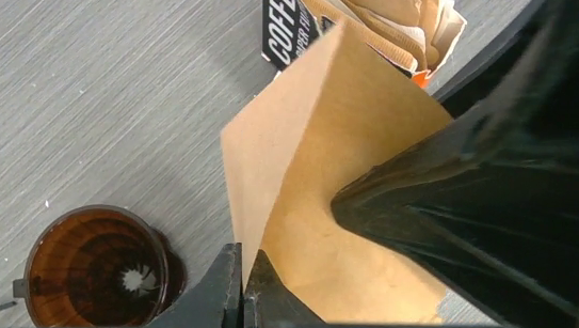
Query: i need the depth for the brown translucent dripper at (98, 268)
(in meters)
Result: 0.364 meters
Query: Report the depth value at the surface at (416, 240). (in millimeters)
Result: 137 millimeters
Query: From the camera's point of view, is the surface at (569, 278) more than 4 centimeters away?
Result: yes
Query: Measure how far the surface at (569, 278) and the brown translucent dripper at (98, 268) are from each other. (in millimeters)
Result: 348 millimeters
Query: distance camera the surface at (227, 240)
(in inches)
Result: 15.6 inches
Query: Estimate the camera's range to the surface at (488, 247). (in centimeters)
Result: 11.5 centimeters
